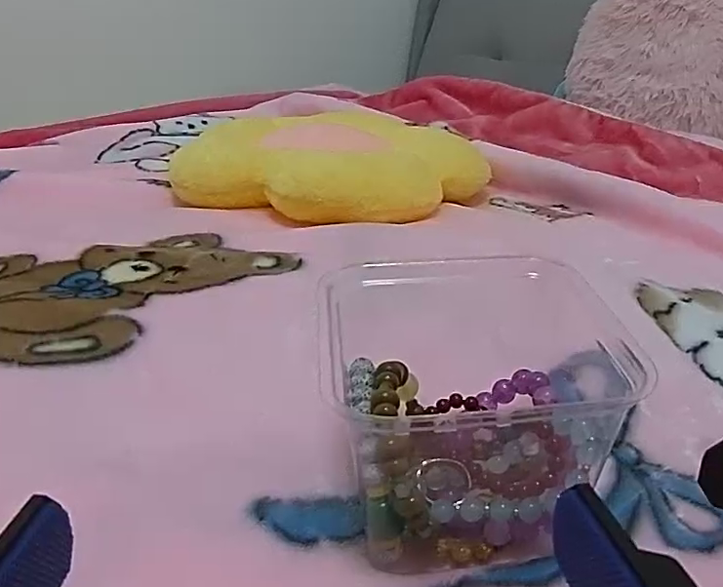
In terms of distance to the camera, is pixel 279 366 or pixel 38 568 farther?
pixel 279 366

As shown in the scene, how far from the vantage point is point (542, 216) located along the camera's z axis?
1.773 feet

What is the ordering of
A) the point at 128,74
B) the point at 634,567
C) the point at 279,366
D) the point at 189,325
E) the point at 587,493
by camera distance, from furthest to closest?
the point at 128,74 > the point at 189,325 > the point at 279,366 > the point at 587,493 > the point at 634,567

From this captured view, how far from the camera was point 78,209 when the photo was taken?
509mm

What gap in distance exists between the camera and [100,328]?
0.293m

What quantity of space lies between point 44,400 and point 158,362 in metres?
0.059

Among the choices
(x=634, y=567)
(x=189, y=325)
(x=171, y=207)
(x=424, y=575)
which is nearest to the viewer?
(x=634, y=567)

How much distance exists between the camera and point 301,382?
27.2cm

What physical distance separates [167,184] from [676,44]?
715 millimetres

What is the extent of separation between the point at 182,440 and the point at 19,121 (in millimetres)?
1092

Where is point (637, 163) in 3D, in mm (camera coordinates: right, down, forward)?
(338, -162, 667)

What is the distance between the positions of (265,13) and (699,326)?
47.27 inches

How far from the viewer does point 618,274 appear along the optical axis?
1.247ft

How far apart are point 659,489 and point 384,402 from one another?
12.3 cm

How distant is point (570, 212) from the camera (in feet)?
1.889

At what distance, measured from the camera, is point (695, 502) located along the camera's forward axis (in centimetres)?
20.2

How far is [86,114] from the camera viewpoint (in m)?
1.103

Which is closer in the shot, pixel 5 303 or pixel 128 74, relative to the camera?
pixel 5 303

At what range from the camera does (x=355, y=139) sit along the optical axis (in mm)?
580

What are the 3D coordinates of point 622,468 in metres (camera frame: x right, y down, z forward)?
(0.109, 0.070, 0.222)

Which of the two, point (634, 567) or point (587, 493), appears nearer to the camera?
point (634, 567)

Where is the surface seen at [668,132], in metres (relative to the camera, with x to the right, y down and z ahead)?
(0.413, -0.220, 0.708)

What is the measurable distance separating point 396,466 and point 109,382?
148 mm
